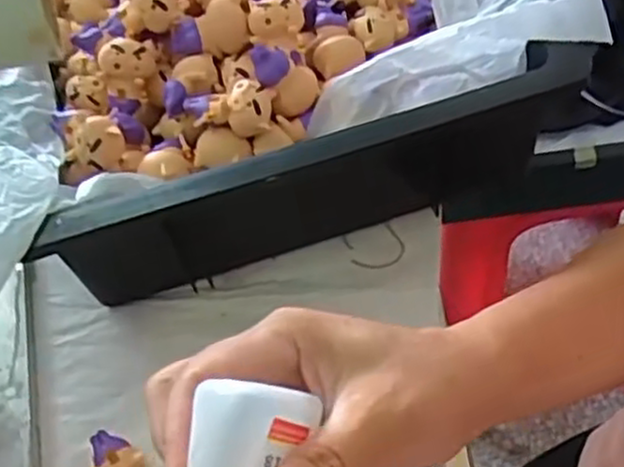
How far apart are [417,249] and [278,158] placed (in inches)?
4.41

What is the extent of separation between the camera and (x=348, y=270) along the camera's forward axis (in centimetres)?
44.5

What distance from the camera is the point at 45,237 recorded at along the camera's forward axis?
0.372m

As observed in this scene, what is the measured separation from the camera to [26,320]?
0.454 m

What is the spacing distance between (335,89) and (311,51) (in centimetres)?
5.3

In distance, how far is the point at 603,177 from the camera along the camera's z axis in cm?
66.7

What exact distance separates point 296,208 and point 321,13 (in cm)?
12.7

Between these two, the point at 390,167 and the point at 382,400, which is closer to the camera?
the point at 382,400

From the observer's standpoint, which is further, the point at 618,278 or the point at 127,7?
the point at 127,7

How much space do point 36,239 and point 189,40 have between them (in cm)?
14.9

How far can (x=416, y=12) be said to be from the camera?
472 millimetres

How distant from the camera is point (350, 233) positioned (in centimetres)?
45.8

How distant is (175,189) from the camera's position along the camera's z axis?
1.235 feet

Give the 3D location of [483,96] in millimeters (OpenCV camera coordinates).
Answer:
(89, -70, 391)

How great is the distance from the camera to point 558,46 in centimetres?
38.8

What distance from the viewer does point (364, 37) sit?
456mm

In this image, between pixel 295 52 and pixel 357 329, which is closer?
pixel 357 329

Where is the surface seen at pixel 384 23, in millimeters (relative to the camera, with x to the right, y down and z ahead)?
(44, -123, 455)

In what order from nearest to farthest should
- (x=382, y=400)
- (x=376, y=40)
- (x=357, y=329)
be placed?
(x=382, y=400)
(x=357, y=329)
(x=376, y=40)

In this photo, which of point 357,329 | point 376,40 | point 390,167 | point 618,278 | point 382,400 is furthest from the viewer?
point 376,40

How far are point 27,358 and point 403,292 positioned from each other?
8.70 inches

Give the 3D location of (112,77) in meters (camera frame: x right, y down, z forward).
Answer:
(-0.113, -0.088, 0.441)

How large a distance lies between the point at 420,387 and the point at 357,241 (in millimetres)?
216
